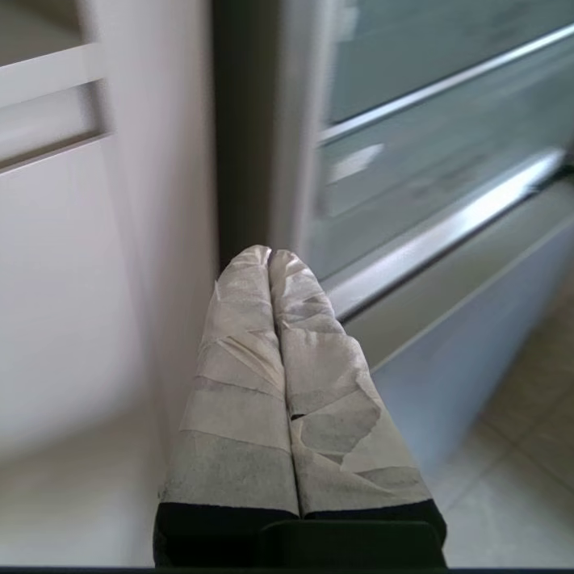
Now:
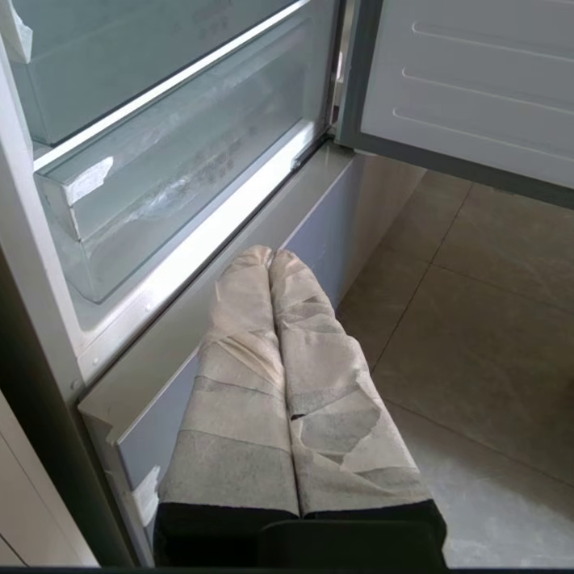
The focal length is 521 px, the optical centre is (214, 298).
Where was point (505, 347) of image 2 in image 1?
out of view
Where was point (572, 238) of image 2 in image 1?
out of view
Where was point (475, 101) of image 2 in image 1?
out of view
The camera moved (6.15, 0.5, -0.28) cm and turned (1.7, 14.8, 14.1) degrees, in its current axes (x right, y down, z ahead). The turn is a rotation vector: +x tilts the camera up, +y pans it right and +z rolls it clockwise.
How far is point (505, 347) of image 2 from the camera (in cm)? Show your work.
Same point in image 1: out of view, so can't triangulate
Depth by eye ≈ 147.9 cm
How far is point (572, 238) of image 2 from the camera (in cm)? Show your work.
Same point in image 1: out of view, so can't triangulate
Depth by eye ≈ 180.1 cm
